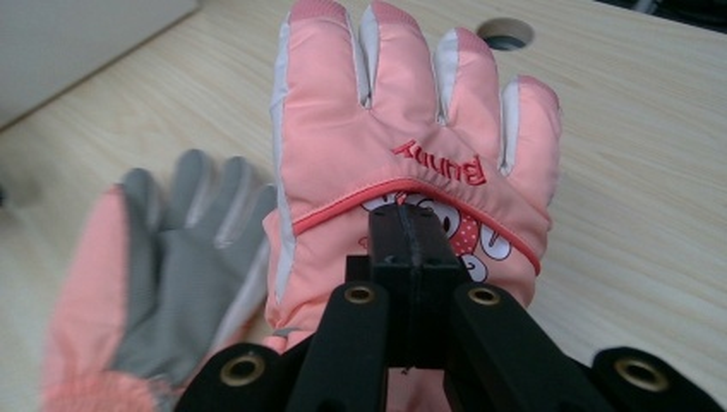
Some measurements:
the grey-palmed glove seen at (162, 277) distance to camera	0.22 meters
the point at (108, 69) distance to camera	0.37 meters
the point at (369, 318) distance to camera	0.06 meters
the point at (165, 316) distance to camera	0.20 meters
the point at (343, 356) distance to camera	0.05 meters
